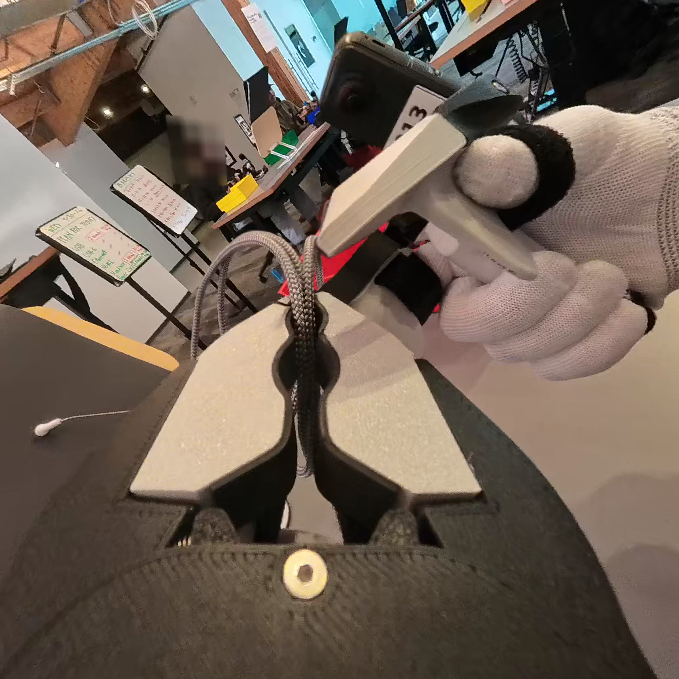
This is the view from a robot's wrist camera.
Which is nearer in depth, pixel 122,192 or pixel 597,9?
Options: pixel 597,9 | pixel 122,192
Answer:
pixel 122,192
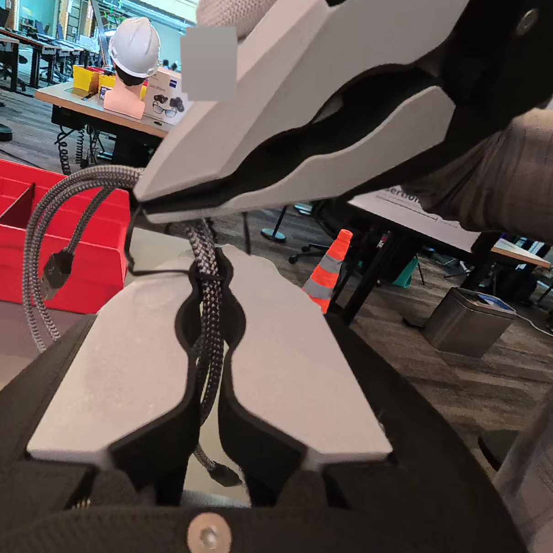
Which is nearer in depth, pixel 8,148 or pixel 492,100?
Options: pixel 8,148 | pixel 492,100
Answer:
pixel 492,100
